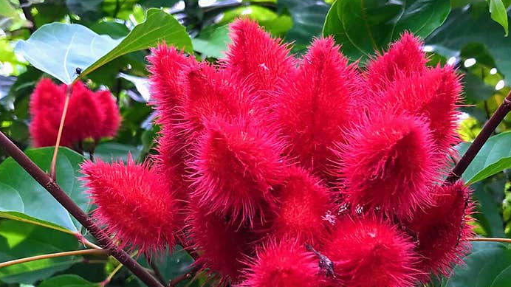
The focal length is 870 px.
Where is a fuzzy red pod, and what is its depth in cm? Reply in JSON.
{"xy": [318, 106], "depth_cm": 31.2}
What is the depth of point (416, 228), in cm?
31.7
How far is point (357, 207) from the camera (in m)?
0.305
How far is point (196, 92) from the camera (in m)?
0.308
